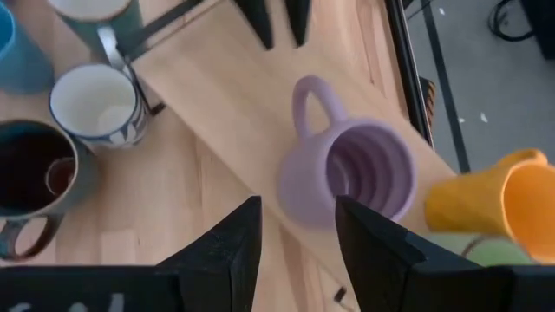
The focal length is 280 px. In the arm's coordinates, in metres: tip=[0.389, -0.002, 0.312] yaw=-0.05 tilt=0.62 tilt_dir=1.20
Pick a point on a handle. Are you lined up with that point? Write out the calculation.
Handle: at (33, 251)
Where the gripper would land if it went straight down: (246, 216)
Error right in the picture ≈ -0.216 m
Error up in the picture ≈ -0.038 m
Picture right, in the arm's axes = (cos(yaw), sin(yaw)) = (cos(-0.05), sin(-0.05)) = (0.999, -0.050)
Picture up, in the arm's axes = (-sin(yaw), cos(yaw)) = (0.050, 0.999)
Move = error right × picture right + error up × picture up = -0.216 × (0.999, -0.050) + (-0.038) × (0.050, 0.999) = (-0.218, -0.027) m
Target = tip + move = (0.389, -0.002) + (-0.218, -0.027) = (0.171, -0.029) m
Length of the move = √((-0.218)² + (-0.027)²) = 0.220 m
Lined up (within 0.02 m)? 0.220 ≥ 0.02, so no
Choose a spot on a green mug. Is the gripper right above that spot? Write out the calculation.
Green mug: at (490, 250)
Where the gripper would land if it went straight down: (246, 216)
Error right in the picture ≈ 0.178 m
Error up in the picture ≈ -0.028 m
Picture right, in the arm's axes = (cos(yaw), sin(yaw)) = (cos(-0.05), sin(-0.05)) = (0.999, -0.050)
Picture up, in the arm's axes = (-sin(yaw), cos(yaw)) = (0.050, 0.999)
Move = error right × picture right + error up × picture up = 0.178 × (0.999, -0.050) + (-0.028) × (0.050, 0.999) = (0.176, -0.037) m
Target = tip + move = (0.389, -0.002) + (0.176, -0.037) = (0.565, -0.039) m
Length of the move = √(0.176² + (-0.037)²) = 0.180 m
Lined up (within 0.02 m)? 0.180 ≥ 0.02, so no
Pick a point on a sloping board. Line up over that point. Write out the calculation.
Sloping board: at (224, 81)
Where the gripper would land if it went straight down: (246, 216)
Error right in the picture ≈ -0.028 m
Error up in the picture ≈ 0.139 m
Picture right, in the arm's axes = (cos(yaw), sin(yaw)) = (cos(-0.05), sin(-0.05)) = (0.999, -0.050)
Picture up, in the arm's axes = (-sin(yaw), cos(yaw)) = (0.050, 0.999)
Move = error right × picture right + error up × picture up = -0.028 × (0.999, -0.050) + 0.139 × (0.050, 0.999) = (-0.021, 0.140) m
Target = tip + move = (0.389, -0.002) + (-0.021, 0.140) = (0.368, 0.138) m
Length of the move = √((-0.021)² + 0.140²) = 0.142 m
Lined up before the move (within 0.02 m)? 0.142 ≥ 0.02, so no
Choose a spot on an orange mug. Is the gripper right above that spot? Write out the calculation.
Orange mug: at (496, 202)
Where the gripper would land if it went straight down: (246, 216)
Error right in the picture ≈ 0.200 m
Error up in the picture ≈ 0.010 m
Picture right, in the arm's axes = (cos(yaw), sin(yaw)) = (cos(-0.05), sin(-0.05)) = (0.999, -0.050)
Picture up, in the arm's axes = (-sin(yaw), cos(yaw)) = (0.050, 0.999)
Move = error right × picture right + error up × picture up = 0.200 × (0.999, -0.050) + 0.010 × (0.050, 0.999) = (0.200, 0.000) m
Target = tip + move = (0.389, -0.002) + (0.200, 0.000) = (0.589, -0.002) m
Length of the move = √(0.200² + 0.000²) = 0.200 m
Lined up (within 0.02 m)? 0.200 ≥ 0.02, so no
